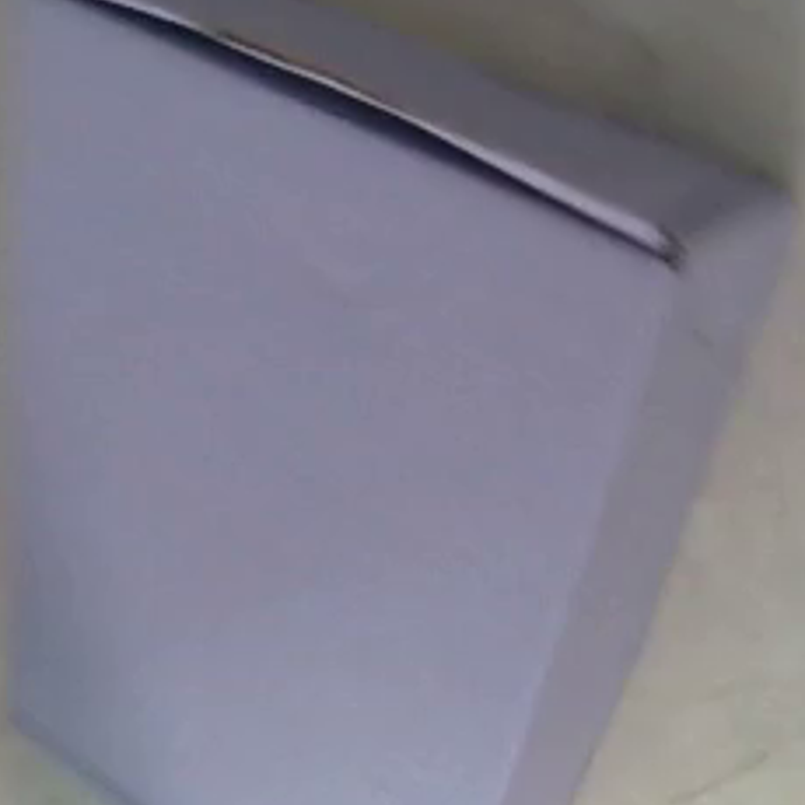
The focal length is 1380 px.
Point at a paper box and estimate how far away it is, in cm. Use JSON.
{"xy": [330, 470], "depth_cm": 24.5}
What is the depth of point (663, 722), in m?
0.268
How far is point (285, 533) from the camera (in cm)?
25.9
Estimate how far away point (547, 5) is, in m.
0.224
